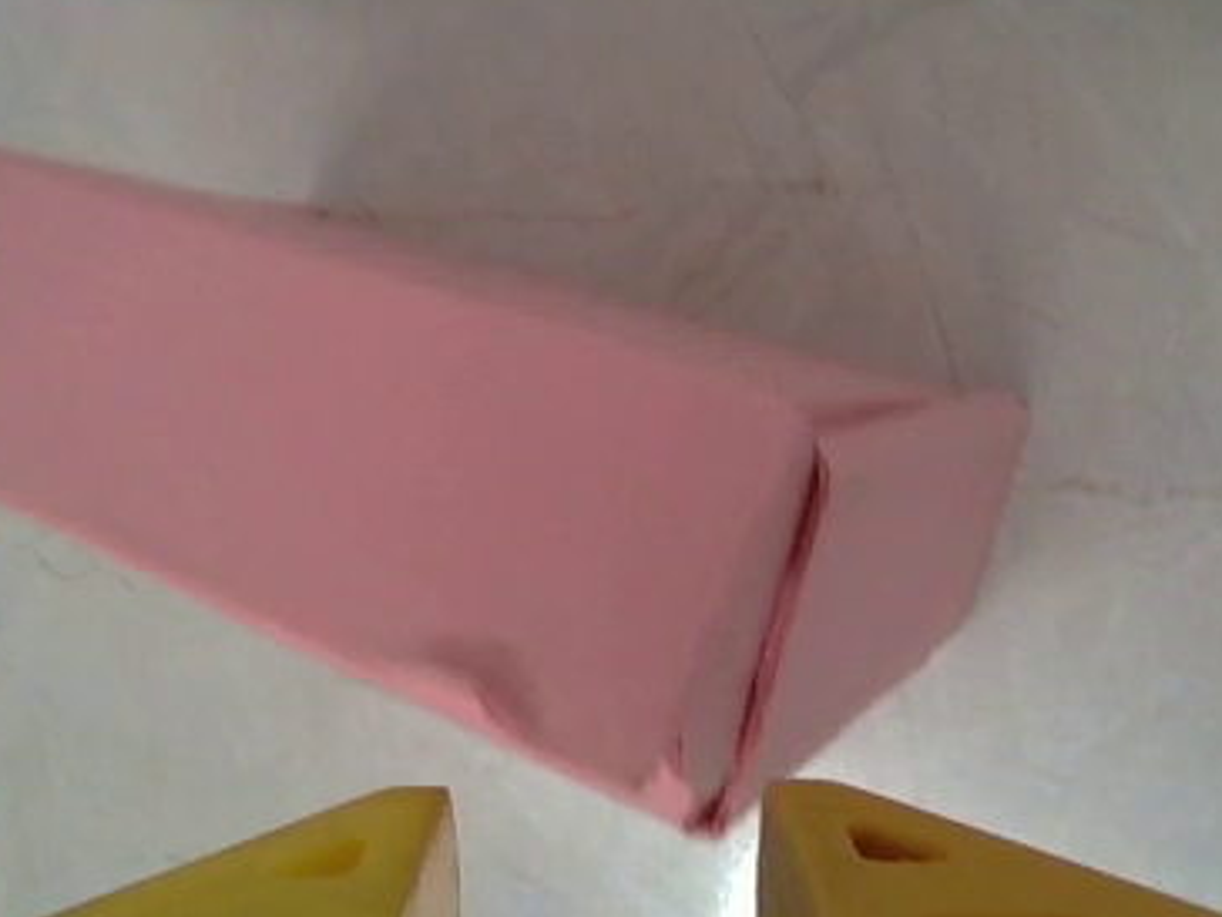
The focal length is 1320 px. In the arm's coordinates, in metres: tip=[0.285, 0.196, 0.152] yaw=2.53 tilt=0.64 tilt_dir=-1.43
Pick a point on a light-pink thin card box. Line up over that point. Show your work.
Light-pink thin card box: pixel (646, 542)
Going straight down, the gripper lands at: (768, 731)
Offset right in the picture ≈ -0.009 m
Offset up in the picture ≈ 0.018 m
Picture right, in the arm's axes = (cos(yaw), sin(yaw)) = (cos(2.53), sin(2.53)) = (-0.819, 0.574)
Picture up, in the arm's axes = (-sin(yaw), cos(yaw)) = (-0.574, -0.819)
Move = offset right × picture right + offset up × picture up = -0.009 × (-0.819, 0.574) + 0.018 × (-0.574, -0.819) = (-0.003, -0.020) m
Goal = tip + move = (0.285, 0.196) + (-0.003, -0.020) = (0.282, 0.176) m
Distance to move = √((-0.003)² + (-0.020)²) = 0.02022 m
Lined up to begin with (within 0.02 m)? 0.02022 ≥ 0.02, so no
